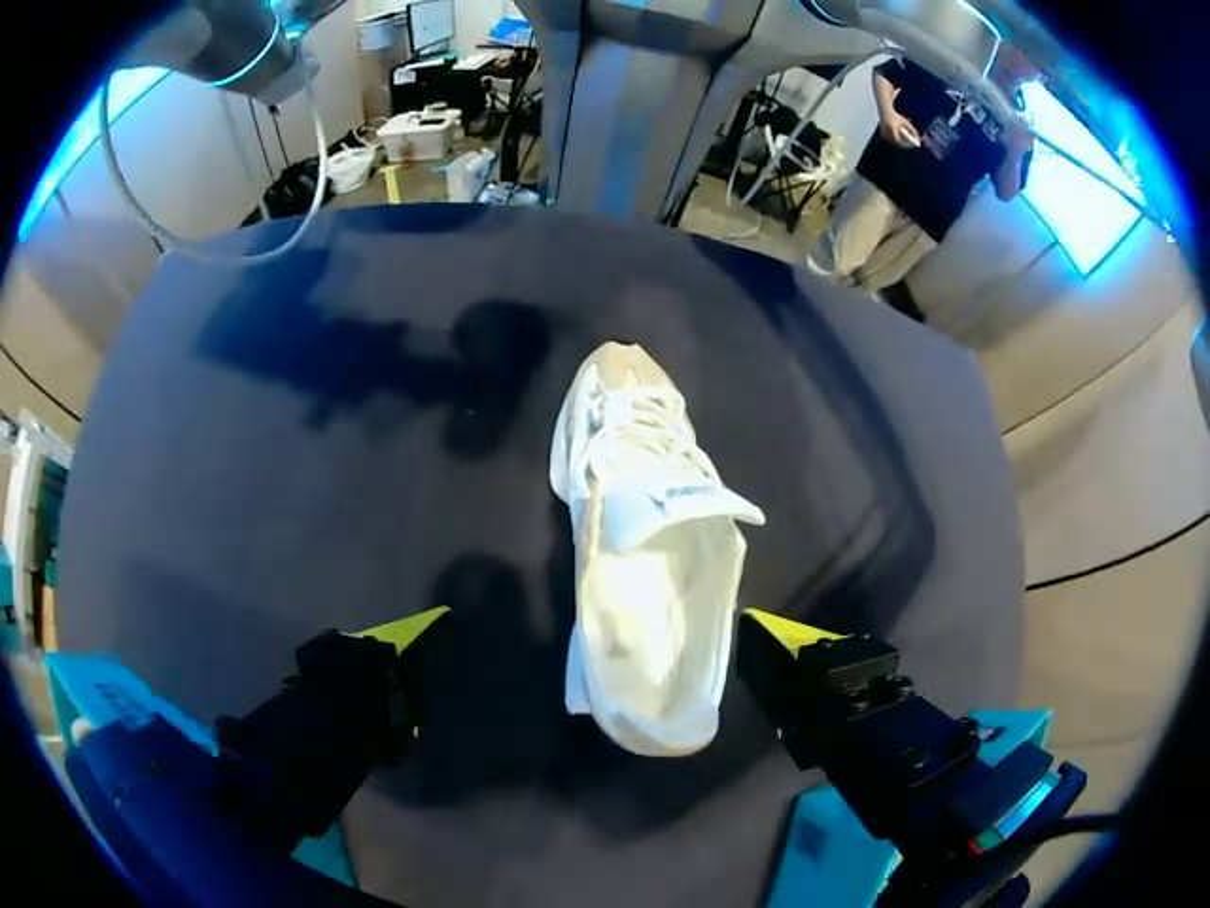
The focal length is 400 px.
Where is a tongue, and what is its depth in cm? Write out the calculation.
Position in the image: (636, 515)
Edges: (603, 521), (763, 512)
Size in pixels = √((763 − 603)² + (521 − 512)²) = 160 px
Physical size ≈ 7.2 cm
Depth = focal length × physical size ÷ size in pixels = 400 × 7.2 ÷ 160 = 18.0 cm
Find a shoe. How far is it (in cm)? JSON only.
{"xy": [607, 436], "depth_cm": 22.4}
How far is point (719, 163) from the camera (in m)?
1.850
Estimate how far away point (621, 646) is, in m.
0.204
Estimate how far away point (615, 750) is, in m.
0.245
